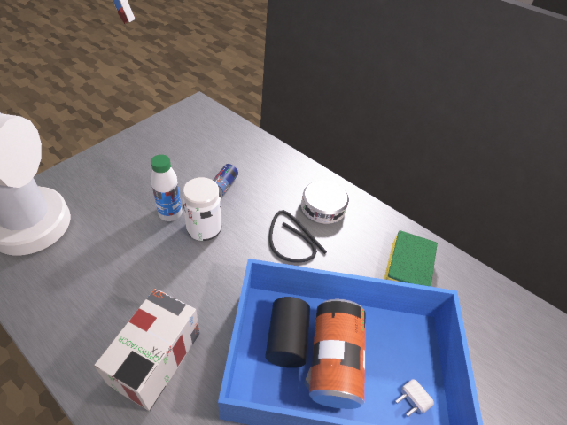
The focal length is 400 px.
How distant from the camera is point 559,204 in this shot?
2.739ft

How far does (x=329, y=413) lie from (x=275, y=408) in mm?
105

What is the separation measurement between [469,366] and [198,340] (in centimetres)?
35.8

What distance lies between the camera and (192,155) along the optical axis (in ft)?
2.711

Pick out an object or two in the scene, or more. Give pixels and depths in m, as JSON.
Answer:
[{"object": "box", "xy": [150, 349], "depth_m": 0.478}, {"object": "sponge", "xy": [411, 259], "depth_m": 0.656}, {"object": "can", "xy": [324, 202], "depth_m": 0.725}]

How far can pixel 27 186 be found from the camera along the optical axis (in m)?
0.590

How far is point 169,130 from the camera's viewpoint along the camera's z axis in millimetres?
872

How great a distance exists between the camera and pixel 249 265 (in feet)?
1.886

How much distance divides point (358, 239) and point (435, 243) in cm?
12.6

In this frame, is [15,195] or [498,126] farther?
[498,126]

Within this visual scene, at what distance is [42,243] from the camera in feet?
2.069

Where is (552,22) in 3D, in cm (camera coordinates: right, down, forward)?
(43.5, -30.9, 67.9)

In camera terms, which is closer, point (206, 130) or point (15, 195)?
point (15, 195)

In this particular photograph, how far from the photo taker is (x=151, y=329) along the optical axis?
49.4 cm

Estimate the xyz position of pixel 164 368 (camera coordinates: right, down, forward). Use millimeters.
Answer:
(-150, 196, 493)

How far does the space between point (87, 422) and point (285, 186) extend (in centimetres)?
50.5

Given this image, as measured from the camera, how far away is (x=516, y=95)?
2.533 feet

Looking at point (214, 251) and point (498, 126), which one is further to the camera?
point (498, 126)
